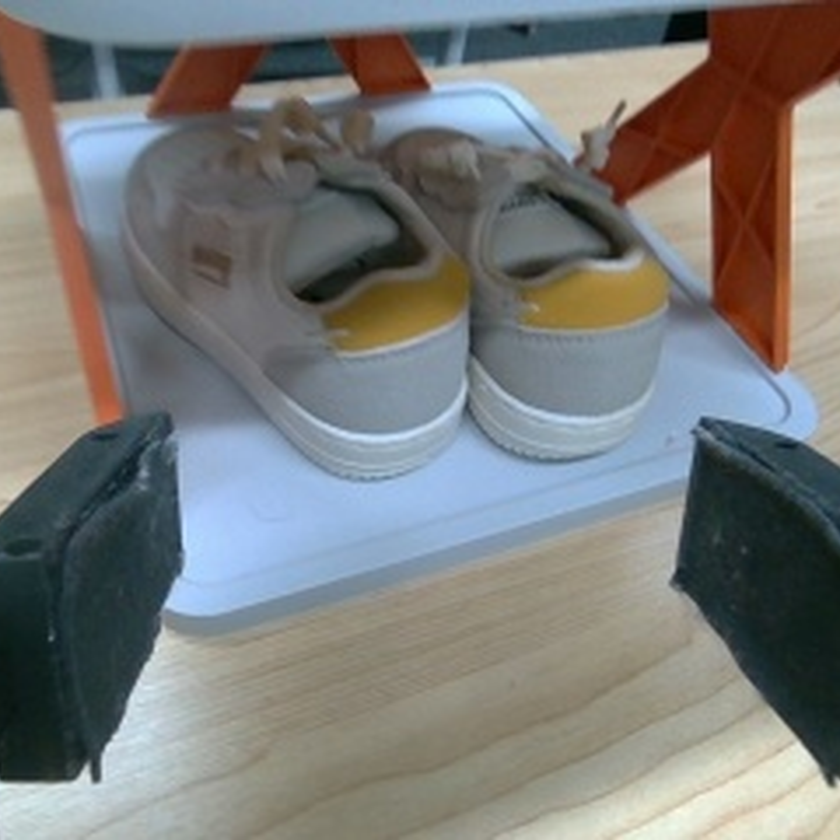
true width of the shoe at column 299, row 271:
8 centimeters
the shoe at column 299, row 271 camera range:
22 centimeters
the orange leg at column 782, row 47 range from camera:
25 centimeters
